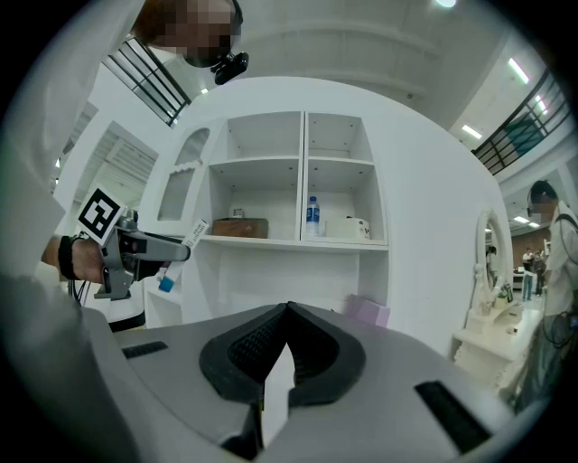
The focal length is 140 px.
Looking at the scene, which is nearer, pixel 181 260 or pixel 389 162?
pixel 181 260

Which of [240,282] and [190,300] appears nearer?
[190,300]

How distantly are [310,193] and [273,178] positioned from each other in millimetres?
205

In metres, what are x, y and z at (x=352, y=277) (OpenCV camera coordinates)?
(0.293, 0.209, 0.593)

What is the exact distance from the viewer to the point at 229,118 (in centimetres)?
55.6

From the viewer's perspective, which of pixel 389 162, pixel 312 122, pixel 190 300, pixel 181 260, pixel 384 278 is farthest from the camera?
pixel 389 162

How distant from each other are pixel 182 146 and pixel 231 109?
88.9cm

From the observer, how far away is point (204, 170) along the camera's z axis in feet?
1.584

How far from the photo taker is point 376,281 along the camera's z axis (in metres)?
0.428

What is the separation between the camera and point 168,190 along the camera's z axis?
0.496 meters

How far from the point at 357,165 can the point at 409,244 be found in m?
0.474

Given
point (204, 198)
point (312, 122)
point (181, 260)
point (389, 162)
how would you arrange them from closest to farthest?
1. point (181, 260)
2. point (204, 198)
3. point (312, 122)
4. point (389, 162)

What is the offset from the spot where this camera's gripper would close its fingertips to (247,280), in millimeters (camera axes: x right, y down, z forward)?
(-200, 182, 525)

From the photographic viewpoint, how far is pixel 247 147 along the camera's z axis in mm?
762

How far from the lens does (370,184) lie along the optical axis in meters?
0.471

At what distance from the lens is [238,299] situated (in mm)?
615

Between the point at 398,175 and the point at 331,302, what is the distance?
2.582ft

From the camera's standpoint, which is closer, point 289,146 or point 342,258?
point 342,258

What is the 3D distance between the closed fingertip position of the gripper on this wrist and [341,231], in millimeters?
414

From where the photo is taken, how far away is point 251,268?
2.108 ft

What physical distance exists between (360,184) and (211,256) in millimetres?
755

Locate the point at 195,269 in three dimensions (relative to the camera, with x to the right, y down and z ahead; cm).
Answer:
(-37.1, 14.6, 46.3)

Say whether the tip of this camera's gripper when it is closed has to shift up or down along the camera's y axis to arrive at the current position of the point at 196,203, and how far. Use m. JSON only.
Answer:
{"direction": "up", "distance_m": 0.163}

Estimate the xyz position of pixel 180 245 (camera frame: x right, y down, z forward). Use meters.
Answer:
(-0.163, 0.019, 0.170)

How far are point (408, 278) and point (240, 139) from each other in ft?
3.853

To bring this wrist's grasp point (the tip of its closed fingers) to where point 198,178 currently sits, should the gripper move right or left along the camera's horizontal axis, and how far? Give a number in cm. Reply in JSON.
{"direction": "left", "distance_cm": 36.9}

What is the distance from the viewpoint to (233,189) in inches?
27.76
